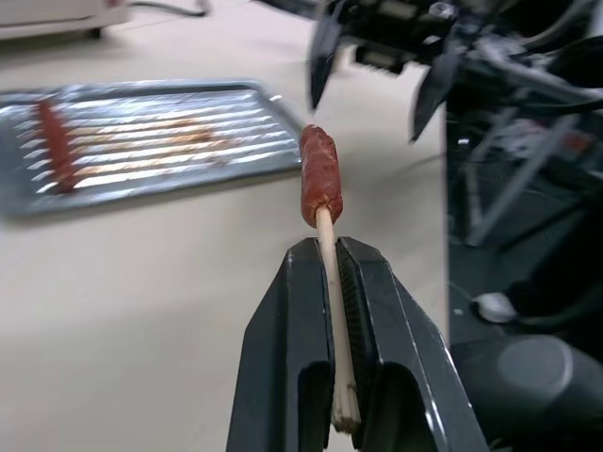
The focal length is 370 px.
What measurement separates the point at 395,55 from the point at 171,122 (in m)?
0.176

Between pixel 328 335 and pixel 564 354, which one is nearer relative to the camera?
pixel 328 335

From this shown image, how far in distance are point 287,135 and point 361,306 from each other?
280mm

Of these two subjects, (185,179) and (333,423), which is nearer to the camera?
(333,423)

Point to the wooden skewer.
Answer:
[333, 282]

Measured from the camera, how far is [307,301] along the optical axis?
0.068 meters

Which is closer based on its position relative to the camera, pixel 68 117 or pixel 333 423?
pixel 333 423

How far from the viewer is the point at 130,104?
0.995ft

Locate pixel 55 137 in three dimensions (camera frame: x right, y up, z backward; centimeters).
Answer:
(-16.1, 6.0, -24.2)

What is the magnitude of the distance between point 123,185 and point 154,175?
0.020 meters

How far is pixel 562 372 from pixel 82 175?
0.425 metres

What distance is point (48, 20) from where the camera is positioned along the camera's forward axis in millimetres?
324

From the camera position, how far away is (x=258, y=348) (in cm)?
6.4

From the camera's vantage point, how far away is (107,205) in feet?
0.697

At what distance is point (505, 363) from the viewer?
0.373 metres

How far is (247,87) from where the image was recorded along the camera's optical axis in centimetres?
37.9

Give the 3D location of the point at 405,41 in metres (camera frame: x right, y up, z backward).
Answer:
(0.064, 0.115, -0.227)

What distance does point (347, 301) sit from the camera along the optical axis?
2.94 inches
